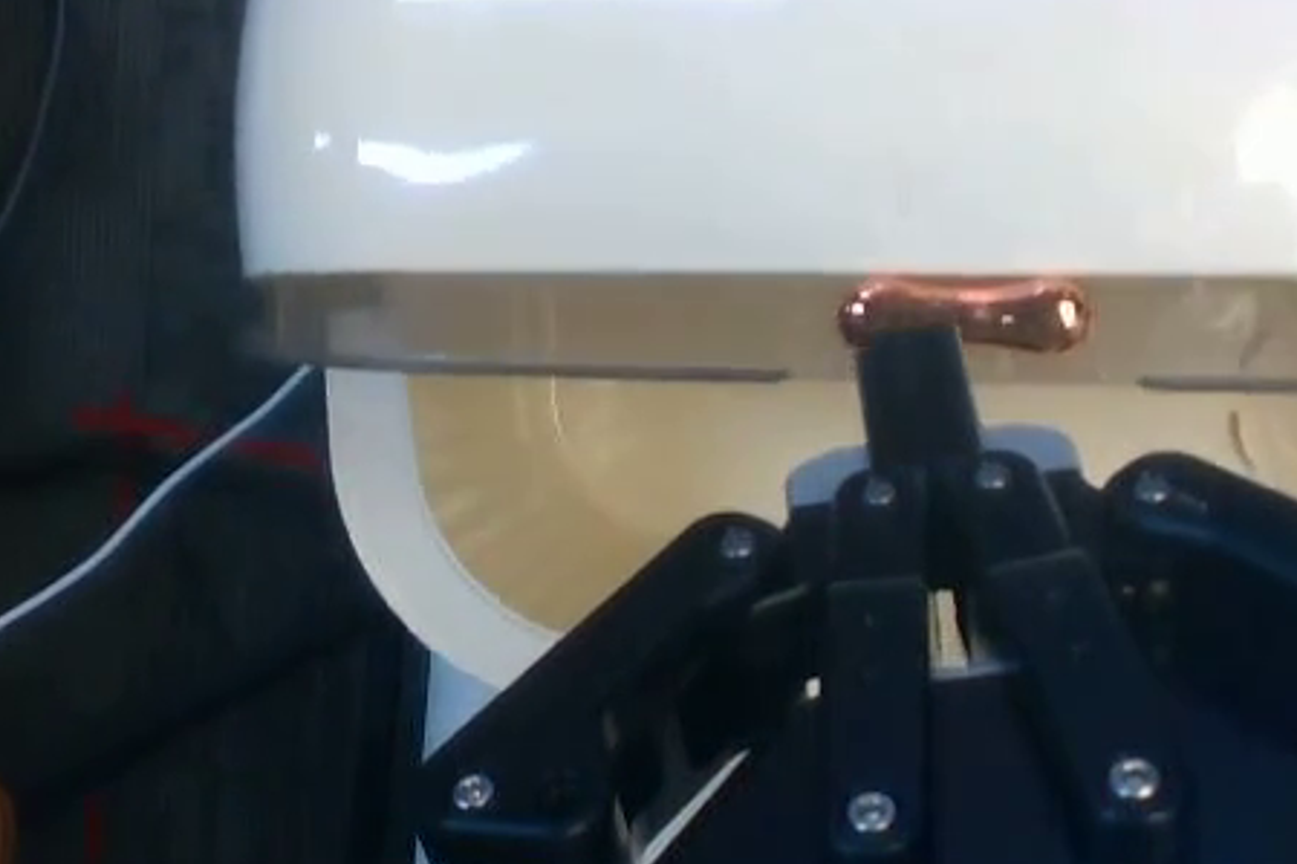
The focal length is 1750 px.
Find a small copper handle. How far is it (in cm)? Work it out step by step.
Location: (1035, 316)
Opposite edges: (842, 312), (1090, 317)
Span in pixels = √((1090 - 842)² + (317 - 312)²) = 248 px
Physical span ≈ 4.3 cm
Depth = focal length × physical span / span in pixels = 1750 × 4.3 / 248 = 30.3 cm
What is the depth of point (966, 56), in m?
0.298
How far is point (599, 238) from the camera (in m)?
0.317
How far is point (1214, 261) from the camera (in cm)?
29.6
